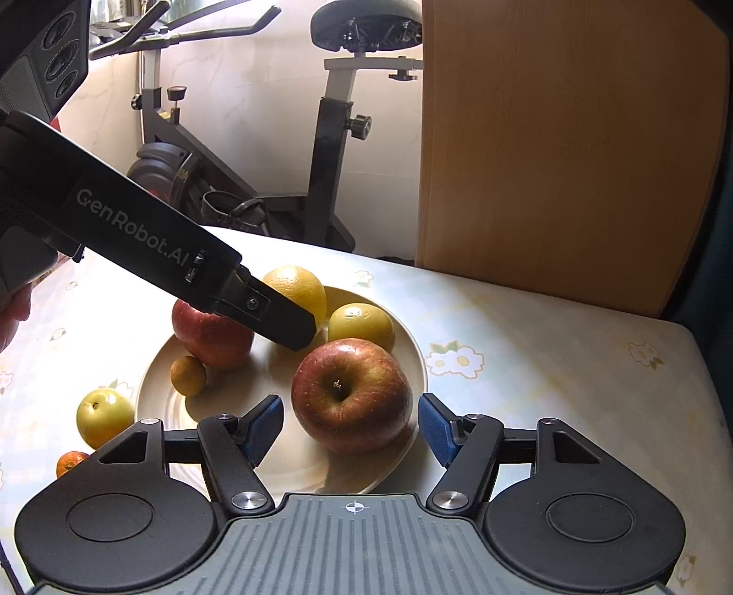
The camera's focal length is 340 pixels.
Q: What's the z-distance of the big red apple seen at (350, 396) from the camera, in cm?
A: 14.2 centimetres
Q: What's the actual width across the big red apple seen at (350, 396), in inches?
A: 2.0 inches
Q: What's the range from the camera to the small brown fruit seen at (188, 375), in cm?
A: 21.1 centimetres
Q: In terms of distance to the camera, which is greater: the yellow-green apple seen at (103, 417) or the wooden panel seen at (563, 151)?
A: the wooden panel
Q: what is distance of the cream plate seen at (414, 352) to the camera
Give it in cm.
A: 21.8 centimetres
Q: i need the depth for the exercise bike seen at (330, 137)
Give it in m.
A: 0.626 metres
